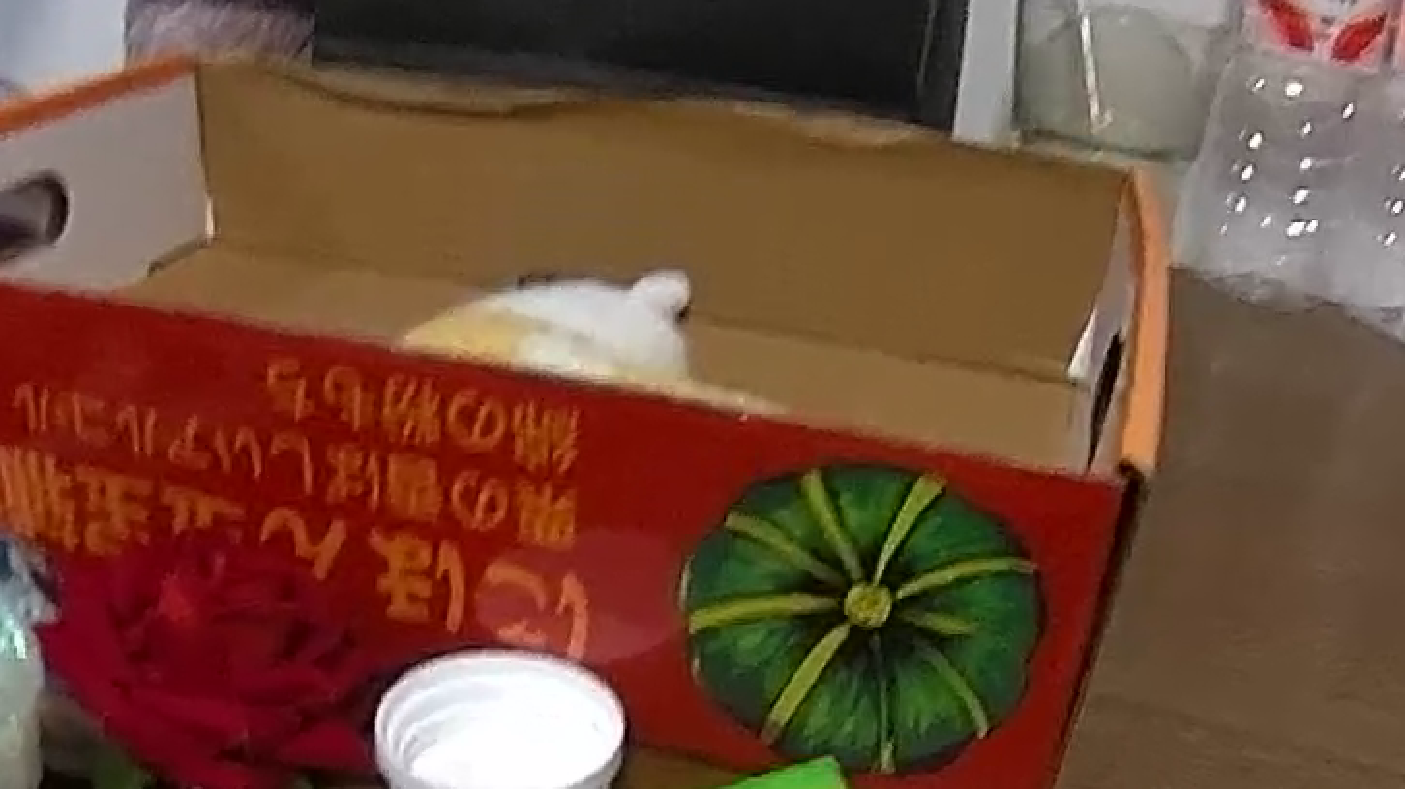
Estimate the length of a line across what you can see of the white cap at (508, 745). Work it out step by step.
Real size: about 4.2 cm
Endpoints: (377, 763), (628, 729)
Size in pixels = sqrt((628 - 377)^2 + (763 - 729)^2) = 253 px
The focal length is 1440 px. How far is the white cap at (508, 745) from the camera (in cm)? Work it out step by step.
Depth = focal length * real size / size in pixels = 1440 * 4.2 / 253 = 23.9 cm
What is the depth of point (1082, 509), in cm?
21.3
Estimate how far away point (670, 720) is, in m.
0.255
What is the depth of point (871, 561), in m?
0.228
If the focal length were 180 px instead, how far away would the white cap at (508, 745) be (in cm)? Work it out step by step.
Depth = focal length * real size / size in pixels = 180 * 4.2 / 253 = 3.0 cm
